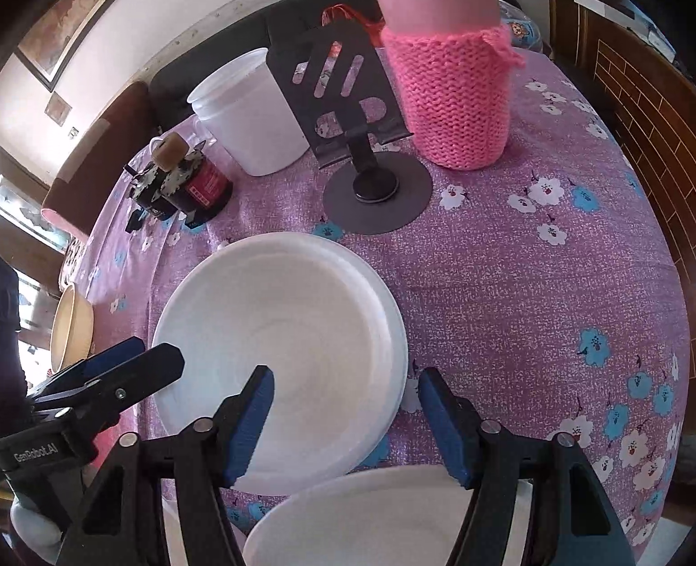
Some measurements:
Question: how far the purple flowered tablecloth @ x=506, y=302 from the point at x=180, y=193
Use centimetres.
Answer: Estimated: 27.2 cm.

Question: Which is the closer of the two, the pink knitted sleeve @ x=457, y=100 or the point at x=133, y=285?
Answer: The pink knitted sleeve @ x=457, y=100, by the look of it.

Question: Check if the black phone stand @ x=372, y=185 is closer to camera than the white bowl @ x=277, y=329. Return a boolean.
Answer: False

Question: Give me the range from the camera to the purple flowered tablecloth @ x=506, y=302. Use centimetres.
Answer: Around 13.6 cm.

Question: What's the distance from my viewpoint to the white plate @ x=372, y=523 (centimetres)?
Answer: Maybe 8.5 cm.

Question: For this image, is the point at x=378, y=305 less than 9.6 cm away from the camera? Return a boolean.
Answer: False

